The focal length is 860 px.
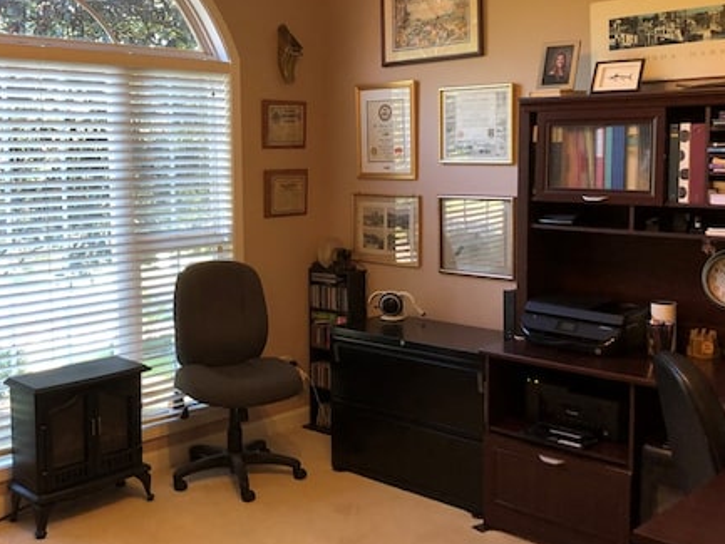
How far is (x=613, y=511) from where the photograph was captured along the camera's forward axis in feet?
10.6

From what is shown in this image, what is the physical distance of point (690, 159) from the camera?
3132mm

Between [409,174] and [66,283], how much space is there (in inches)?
70.7

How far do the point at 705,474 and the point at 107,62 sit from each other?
2.92 meters

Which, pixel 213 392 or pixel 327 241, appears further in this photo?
pixel 327 241

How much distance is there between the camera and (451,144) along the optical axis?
168 inches

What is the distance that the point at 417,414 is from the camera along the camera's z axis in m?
3.94

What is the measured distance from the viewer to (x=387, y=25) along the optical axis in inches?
175

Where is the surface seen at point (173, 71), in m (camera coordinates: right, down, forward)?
(-0.91, -0.97, 4.06)

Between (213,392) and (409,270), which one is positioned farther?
(409,270)

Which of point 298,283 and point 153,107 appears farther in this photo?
point 298,283

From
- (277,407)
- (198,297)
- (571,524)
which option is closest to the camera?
(571,524)

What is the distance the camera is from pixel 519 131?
3545mm

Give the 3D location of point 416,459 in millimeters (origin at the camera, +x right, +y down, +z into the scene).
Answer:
(239, 844, 3946)

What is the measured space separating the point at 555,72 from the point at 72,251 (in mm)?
2274

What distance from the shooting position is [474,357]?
3714 mm

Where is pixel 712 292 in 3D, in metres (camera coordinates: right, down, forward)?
(1.34, 0.07, 3.41)

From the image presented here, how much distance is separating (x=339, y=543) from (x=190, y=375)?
1.01 meters

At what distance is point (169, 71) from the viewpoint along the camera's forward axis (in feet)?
13.3

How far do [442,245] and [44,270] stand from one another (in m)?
1.92

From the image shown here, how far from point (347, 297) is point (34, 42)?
200 centimetres

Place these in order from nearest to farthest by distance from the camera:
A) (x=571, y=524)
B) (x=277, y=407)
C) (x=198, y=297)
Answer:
(x=571, y=524) → (x=198, y=297) → (x=277, y=407)

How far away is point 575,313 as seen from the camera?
3.43 m
